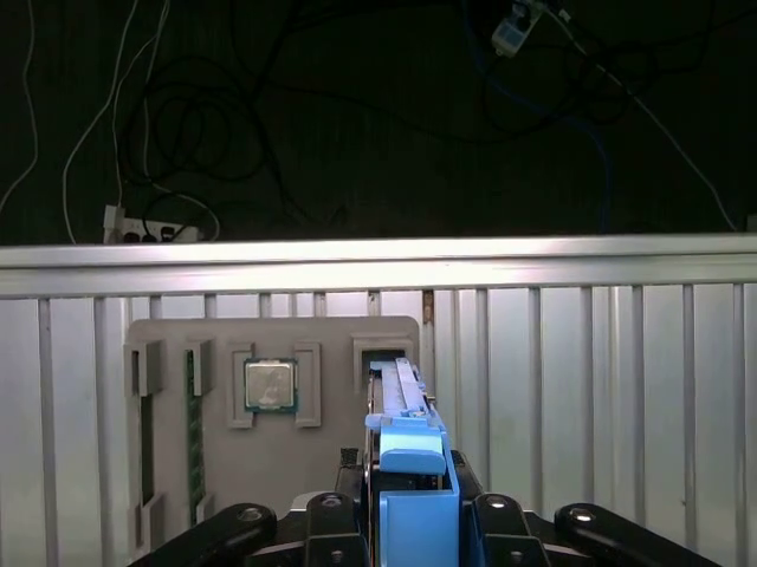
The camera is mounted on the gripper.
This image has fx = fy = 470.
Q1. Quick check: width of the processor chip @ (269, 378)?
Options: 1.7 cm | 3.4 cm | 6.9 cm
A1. 3.4 cm

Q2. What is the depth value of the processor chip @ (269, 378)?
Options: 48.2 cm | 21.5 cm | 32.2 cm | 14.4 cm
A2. 32.2 cm

